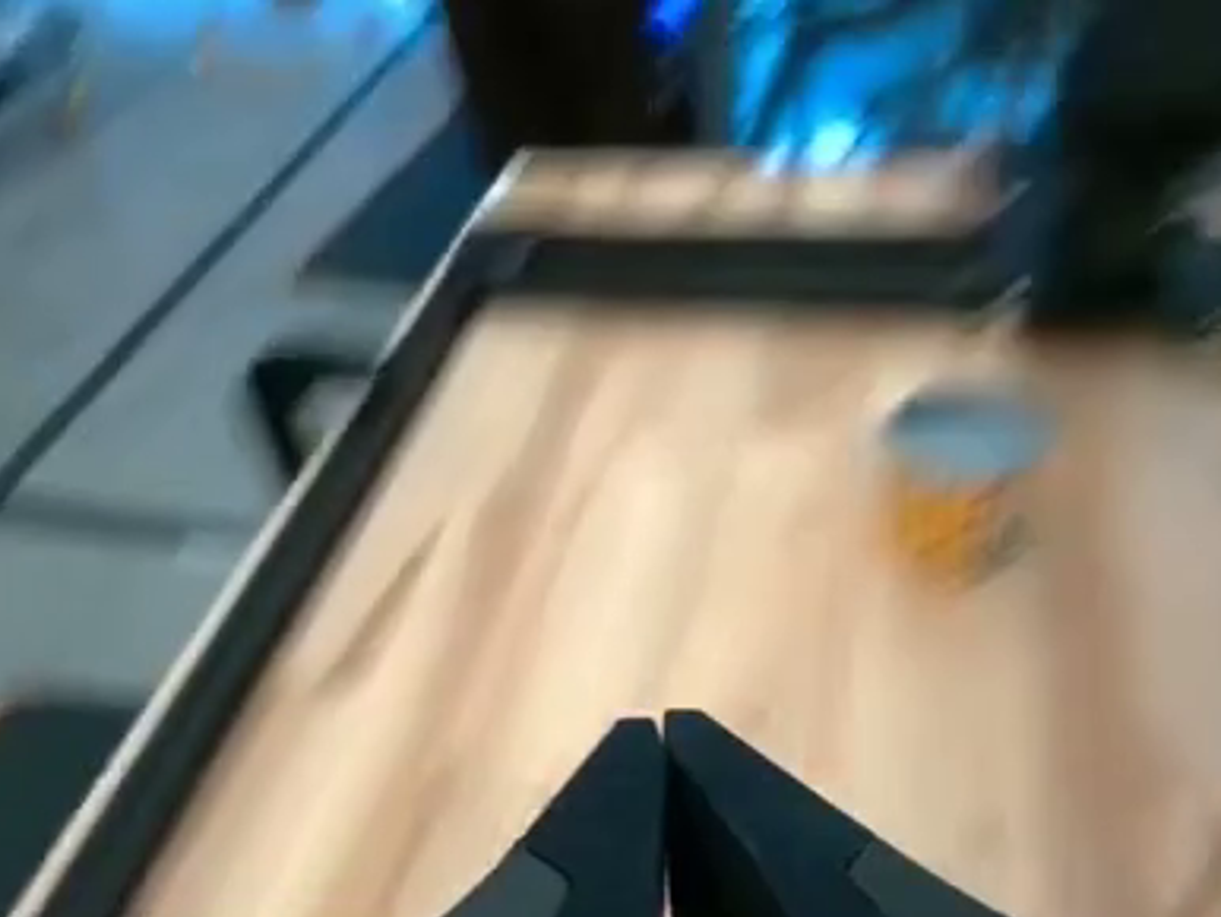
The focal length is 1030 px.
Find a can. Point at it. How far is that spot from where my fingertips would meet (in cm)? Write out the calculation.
Where the fingertips would meet: pixel (655, 758), depth ~ 11.0 cm
Can: pixel (963, 431), depth ~ 41.5 cm
Ahead = object depth - fingertip depth = 41.5 - 11.0 = 30.5 cm
Right of the fingertips ~ 15.3 cm
Down from the fingertips ~ -7.9 cm
Distance = sqrt(ahead**2 + right**2 + down**2) = sqrt(30.5**2 + 15.3**2 + (-7.9)**2) = 35.0 cm
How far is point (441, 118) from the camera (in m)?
2.769
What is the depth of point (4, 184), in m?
2.879
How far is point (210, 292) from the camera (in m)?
2.301
